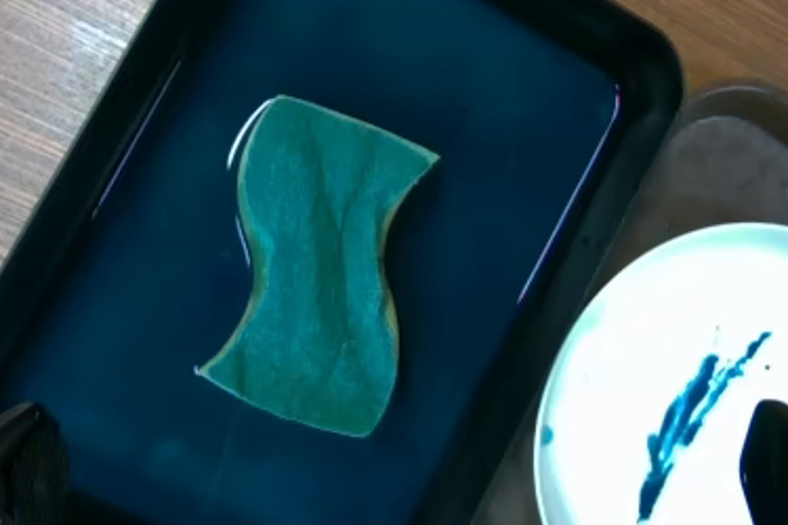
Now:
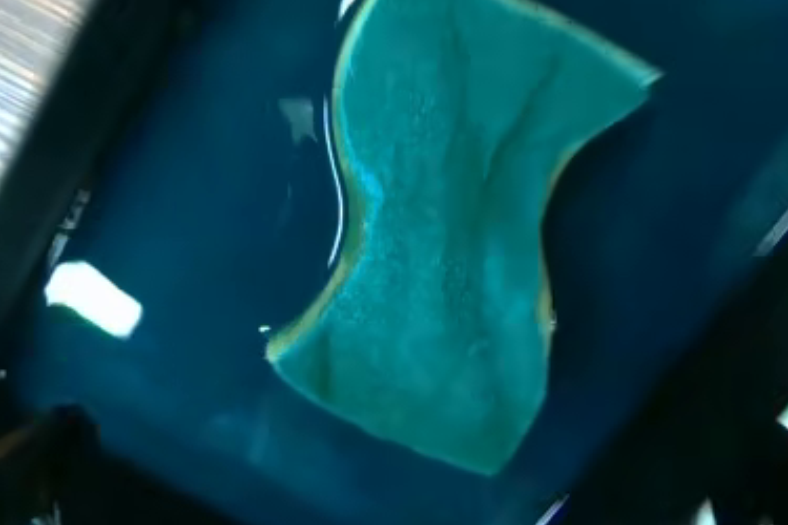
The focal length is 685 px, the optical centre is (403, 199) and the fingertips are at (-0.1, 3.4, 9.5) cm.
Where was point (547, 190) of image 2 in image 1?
[381, 230]
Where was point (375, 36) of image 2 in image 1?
[262, 141]
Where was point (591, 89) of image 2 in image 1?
[397, 165]
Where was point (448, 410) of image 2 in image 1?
[331, 391]
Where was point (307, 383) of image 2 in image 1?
[230, 383]
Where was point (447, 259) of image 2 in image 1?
[319, 280]
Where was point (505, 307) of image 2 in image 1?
[361, 312]
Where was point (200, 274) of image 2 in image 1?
[147, 327]
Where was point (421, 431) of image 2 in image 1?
[313, 410]
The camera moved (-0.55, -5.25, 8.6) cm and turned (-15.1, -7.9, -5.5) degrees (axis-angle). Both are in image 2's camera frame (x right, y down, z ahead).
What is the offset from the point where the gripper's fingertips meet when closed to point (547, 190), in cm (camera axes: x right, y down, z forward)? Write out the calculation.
Match in image 1: (381, 230)
Lens distortion: small
Without the rotation = (381, 230) rotated by (15.1, 7.9, 5.5) degrees = (483, 49)
Disparity in y = 49 - 190 = -141 px
Pixels from centre = 49 - 199 = -150 px
Depth = (focal length * move down - pixels from centre * move ahead) / disparity = (685 * (-5.25) - (-150) * 8.6) / (-141) = (-3596.25 - (-1290)) / (-141) = -2306.25 / (-141) = 16.4 cm
Right of the camera = (x - centre x) * depth / focal length = (547 - 403) * 16.4 / 685 = 3.4 cm
Down from the camera = (y - centre y) * depth / focal length = (190 - 199) * 16.4 / 685 = -0.2 cm
From the fingertips = (right, down, depth) - fingertips = (3.4, -0.2, 16.4) - (-0.1, 3.4, 9.5) = (3.5, -3.6, 6.9) cm
Is that point where the fingertips would close? no
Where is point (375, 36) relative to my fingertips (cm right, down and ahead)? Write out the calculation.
Match in image 1: (262, 141)
Lens distortion: small
Without the rotation = (262, 141) rotated by (15.1, 7.9, 5.5) degrees = (369, -56)
Disparity in y = -56 - 36 = -92 px
Pixels from centre = -56 - 199 = -255 px
Depth = (focal length * move down - pixels from centre * move ahead) / disparity = (685 * (-5.25) - (-255) * 8.6) / (-92) = (-3596.25 - (-2193)) / (-92) = -1403.25 / (-92) = 15.3 cm
Right of the camera = (x - centre x) * depth / focal length = (375 - 403) * 15.3 / 685 = -0.6 cm
Down from the camera = (y - centre y) * depth / focal length = (36 - 199) * 15.3 / 685 = -3.6 cm
From the fingertips = (right, down, depth) - fingertips = (-0.6, -3.6, 15.3) - (-0.1, 3.4, 9.5) = (-0.5, -7.0, 5.8) cm
Is that point where the fingertips would close? no
